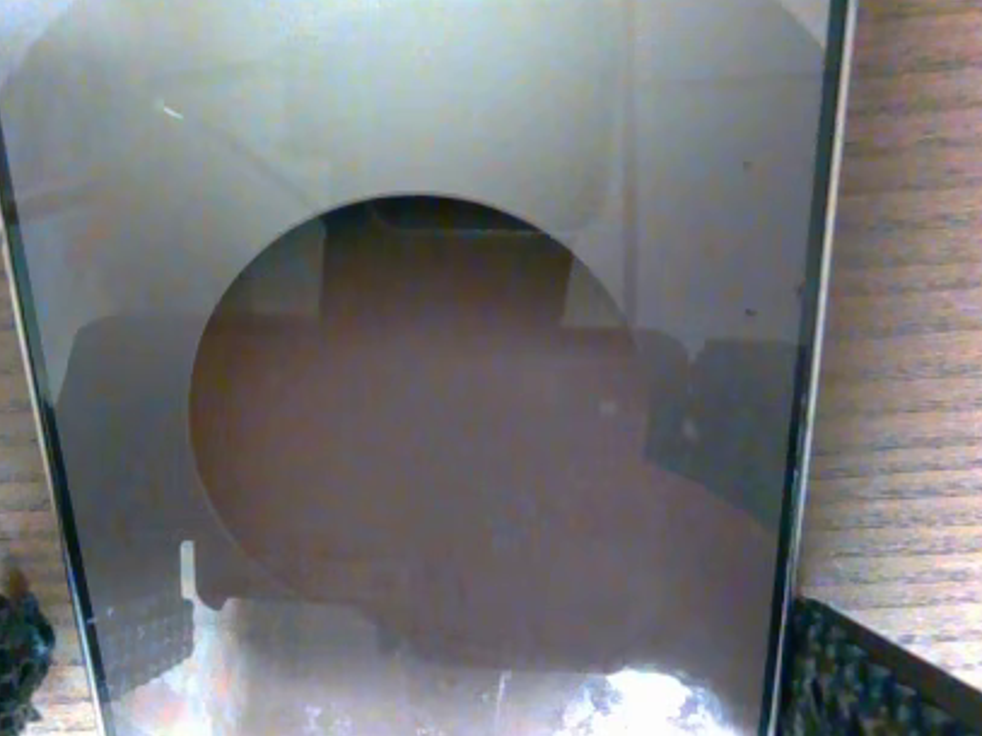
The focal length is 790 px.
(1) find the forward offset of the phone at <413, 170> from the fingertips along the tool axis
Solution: Close to 0.009 metres.
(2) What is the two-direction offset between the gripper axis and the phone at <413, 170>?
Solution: Adjust 0.002 metres right and 0.055 metres up.
